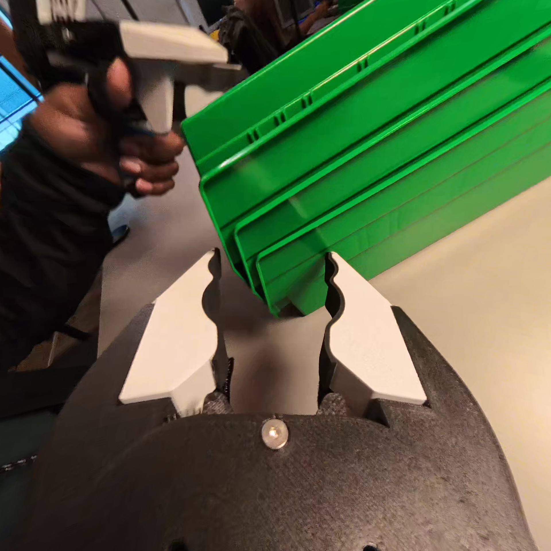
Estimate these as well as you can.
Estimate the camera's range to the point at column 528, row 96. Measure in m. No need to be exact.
It's roughly 0.12 m from the lens.

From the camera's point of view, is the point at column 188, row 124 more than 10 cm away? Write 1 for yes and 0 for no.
1

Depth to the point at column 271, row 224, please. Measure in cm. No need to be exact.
That's 12 cm.

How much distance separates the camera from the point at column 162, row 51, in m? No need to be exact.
0.14 m, roughly.

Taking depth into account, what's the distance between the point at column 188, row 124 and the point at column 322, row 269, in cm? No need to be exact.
Looks like 13 cm.

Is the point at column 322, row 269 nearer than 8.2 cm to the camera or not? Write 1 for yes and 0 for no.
0

